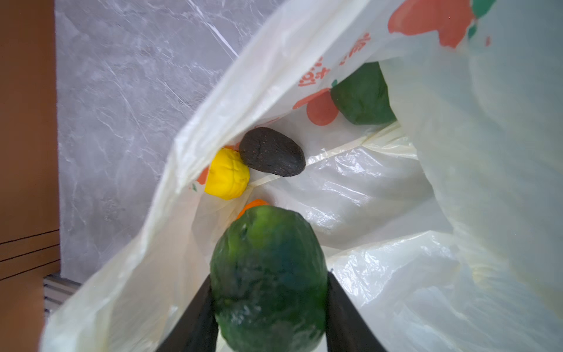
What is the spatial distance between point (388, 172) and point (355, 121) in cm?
7.8

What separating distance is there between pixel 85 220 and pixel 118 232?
10.1 centimetres

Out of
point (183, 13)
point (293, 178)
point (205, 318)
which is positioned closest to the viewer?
point (205, 318)

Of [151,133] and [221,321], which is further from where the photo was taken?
[151,133]

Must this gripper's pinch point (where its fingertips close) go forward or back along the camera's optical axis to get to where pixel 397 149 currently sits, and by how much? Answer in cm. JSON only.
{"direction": "forward", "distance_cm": 14.6}

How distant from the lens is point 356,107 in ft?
0.69

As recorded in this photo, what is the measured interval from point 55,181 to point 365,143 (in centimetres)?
69.6

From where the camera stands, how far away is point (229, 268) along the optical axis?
0.07m

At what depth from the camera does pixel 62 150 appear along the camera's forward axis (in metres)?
0.45

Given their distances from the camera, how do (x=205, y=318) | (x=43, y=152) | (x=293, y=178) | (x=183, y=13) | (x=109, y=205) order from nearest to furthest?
(x=205, y=318), (x=293, y=178), (x=183, y=13), (x=109, y=205), (x=43, y=152)

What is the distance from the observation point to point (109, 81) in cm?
39.5

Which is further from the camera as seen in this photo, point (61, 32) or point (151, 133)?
point (61, 32)

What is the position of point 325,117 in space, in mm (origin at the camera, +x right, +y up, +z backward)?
(68, 68, -267)

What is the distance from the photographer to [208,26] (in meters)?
0.32

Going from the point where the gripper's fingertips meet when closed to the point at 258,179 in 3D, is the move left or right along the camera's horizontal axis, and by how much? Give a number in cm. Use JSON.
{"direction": "left", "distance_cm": 2.5}

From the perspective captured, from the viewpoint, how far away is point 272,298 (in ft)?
0.21

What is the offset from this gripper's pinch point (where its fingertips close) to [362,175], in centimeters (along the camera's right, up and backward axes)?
(11.4, 4.4, -16.0)

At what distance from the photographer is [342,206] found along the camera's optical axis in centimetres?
26.4

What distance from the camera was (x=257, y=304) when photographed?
0.07m

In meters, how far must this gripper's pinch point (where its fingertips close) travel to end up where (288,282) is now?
0.03

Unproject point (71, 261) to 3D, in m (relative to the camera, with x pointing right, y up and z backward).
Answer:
(-0.466, -0.194, -0.450)

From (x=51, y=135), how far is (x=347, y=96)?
66.3 cm

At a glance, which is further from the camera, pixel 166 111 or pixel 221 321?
pixel 166 111

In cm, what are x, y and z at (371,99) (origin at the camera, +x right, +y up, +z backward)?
(9.9, 6.8, -20.1)

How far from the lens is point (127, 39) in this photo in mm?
377

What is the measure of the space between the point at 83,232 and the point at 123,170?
0.18 meters
